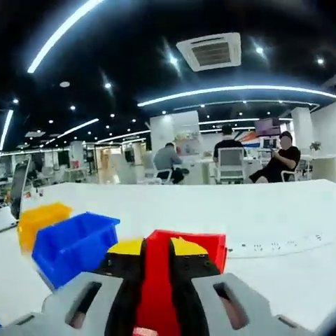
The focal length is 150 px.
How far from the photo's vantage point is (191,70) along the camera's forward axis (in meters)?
2.51

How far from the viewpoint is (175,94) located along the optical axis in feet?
11.59

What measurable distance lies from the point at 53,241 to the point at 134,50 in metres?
2.61

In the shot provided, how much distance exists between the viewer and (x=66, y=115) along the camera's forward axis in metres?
3.59

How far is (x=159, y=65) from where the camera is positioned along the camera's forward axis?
7.535 feet

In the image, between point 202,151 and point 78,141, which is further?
point 78,141

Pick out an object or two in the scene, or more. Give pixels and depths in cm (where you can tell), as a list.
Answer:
- blue bin (75, 245): 16.8 cm
- white power strip (276, 245)
- yellow bin (42, 221): 24.3 cm
- red bin (206, 245)

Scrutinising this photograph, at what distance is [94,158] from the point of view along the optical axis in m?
4.86

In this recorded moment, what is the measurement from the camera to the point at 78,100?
9.885 ft

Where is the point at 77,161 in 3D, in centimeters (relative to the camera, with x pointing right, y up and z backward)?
(-329.1, 22.5, -466.6)

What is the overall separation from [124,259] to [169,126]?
5.01 meters

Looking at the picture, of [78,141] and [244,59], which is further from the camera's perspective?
[78,141]

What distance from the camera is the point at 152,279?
0.17 m

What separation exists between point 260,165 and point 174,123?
8.518ft

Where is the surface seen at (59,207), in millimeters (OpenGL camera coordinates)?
(-336, -127, -356)

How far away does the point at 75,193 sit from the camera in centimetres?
83.1

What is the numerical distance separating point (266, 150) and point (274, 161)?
0.94 m

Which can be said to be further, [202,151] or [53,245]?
[202,151]
